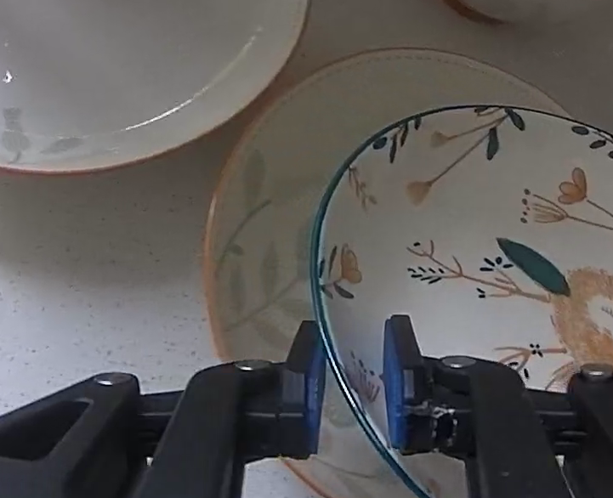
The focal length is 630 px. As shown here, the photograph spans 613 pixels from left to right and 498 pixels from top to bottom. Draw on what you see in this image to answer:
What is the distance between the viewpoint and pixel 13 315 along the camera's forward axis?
199 millimetres

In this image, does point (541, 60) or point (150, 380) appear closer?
point (150, 380)

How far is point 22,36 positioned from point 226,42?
85mm

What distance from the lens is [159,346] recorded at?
0.692 feet

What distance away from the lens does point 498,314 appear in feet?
0.657

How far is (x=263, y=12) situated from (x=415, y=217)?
4.17 inches

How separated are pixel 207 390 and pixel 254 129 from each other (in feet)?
0.407

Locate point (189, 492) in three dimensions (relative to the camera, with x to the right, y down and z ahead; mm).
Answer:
(-14, 28, 69)

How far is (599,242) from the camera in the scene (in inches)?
8.49

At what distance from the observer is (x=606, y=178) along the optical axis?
8.60 inches

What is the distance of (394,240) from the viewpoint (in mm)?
195

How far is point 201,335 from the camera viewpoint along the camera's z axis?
0.217 meters

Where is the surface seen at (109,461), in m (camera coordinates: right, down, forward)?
(-0.027, 0.030, 0.082)

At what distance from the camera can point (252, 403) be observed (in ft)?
0.335

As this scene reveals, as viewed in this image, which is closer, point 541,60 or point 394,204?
point 394,204

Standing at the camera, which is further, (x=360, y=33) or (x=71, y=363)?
(x=360, y=33)

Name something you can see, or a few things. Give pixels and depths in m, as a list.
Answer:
- floral bowl (536, 248): 0.213 m
- leaf-print plate (264, 197): 0.212 m

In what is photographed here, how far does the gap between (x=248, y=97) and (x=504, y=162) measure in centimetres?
9.2
